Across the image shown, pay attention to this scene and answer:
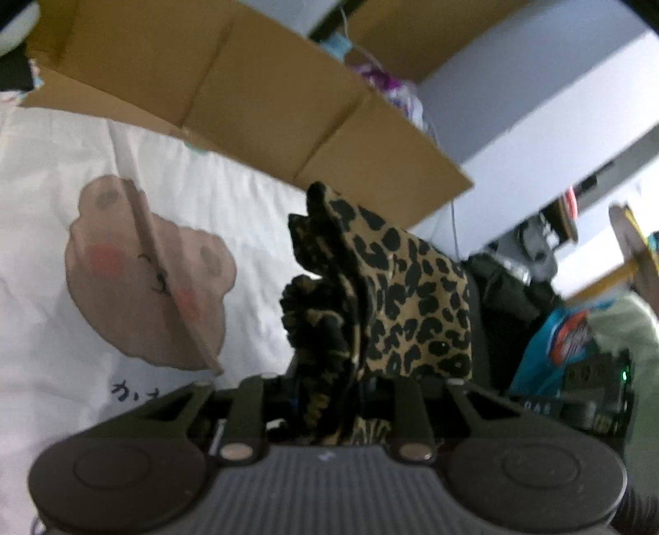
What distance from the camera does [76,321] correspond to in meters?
0.17

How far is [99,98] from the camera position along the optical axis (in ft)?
0.94

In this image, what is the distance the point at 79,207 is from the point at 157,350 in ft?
0.51

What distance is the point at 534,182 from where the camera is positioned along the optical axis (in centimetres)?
43.8

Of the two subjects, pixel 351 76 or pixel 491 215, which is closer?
pixel 351 76

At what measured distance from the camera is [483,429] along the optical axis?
0.06 meters

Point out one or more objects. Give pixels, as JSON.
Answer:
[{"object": "white bedsheet", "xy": [49, 329]}]

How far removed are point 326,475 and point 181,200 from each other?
12.28 inches

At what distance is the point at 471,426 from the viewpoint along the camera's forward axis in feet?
0.21

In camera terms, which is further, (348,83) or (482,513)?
(348,83)

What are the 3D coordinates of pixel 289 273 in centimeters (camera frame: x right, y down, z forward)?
(-4.4, -1.5, 34.0)

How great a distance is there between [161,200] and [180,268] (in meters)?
0.08

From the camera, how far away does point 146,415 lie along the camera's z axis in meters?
0.07

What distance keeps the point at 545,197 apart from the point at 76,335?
0.70 m

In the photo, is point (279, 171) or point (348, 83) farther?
point (279, 171)

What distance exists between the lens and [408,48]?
0.54 m

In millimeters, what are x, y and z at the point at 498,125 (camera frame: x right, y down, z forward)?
(293, -278, 416)

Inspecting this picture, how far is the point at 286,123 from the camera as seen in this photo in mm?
378
